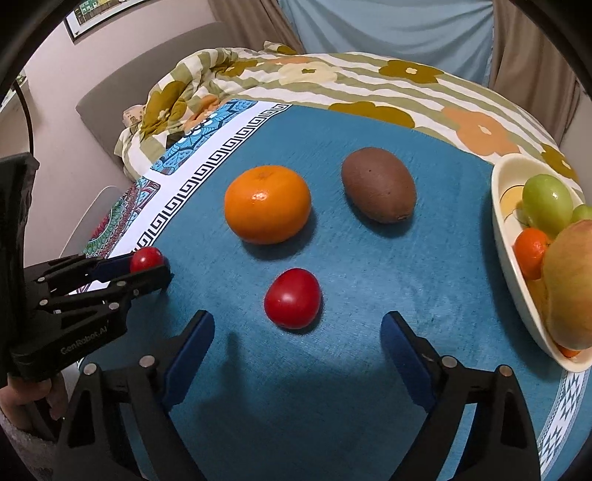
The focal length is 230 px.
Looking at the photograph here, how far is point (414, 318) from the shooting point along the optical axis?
11.9cm

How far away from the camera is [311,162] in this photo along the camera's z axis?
0.199 m

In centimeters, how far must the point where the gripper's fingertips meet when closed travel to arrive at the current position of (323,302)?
1.8

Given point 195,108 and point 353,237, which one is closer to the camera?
point 353,237

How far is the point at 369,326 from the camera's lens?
0.124m

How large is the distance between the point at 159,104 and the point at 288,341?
104.9cm

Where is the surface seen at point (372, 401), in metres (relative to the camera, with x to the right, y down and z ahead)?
(0.042, 0.083, 0.102)

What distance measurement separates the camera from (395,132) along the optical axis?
20.7 centimetres

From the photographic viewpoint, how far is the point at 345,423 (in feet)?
0.325

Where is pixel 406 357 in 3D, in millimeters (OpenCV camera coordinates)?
(45, 43, 78)

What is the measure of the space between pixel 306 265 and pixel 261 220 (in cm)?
4.3

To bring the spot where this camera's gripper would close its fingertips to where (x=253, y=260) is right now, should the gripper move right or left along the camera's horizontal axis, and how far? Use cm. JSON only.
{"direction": "left", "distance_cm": 3.2}

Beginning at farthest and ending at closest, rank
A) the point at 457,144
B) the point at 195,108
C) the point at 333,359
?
1. the point at 195,108
2. the point at 457,144
3. the point at 333,359

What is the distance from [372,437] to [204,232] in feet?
0.638

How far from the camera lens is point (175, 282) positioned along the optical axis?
16.5 cm

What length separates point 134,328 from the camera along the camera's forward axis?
152 millimetres

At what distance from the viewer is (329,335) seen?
0.126 metres

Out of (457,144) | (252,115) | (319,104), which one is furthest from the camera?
(319,104)

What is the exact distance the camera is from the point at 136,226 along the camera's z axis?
0.210 metres

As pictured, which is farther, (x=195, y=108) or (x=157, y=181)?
(x=195, y=108)

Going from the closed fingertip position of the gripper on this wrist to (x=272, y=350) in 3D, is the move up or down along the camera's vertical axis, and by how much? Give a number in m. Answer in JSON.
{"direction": "down", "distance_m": 0.022}

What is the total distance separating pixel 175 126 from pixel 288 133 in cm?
79.0

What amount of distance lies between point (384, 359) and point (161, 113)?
1082 millimetres

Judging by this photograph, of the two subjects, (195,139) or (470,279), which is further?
(195,139)

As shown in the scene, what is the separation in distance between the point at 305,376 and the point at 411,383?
65 mm

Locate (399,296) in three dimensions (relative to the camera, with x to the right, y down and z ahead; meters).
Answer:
(0.063, 0.026, 0.128)

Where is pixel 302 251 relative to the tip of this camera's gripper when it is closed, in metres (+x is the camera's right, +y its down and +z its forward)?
(0.003, -0.038, 0.027)
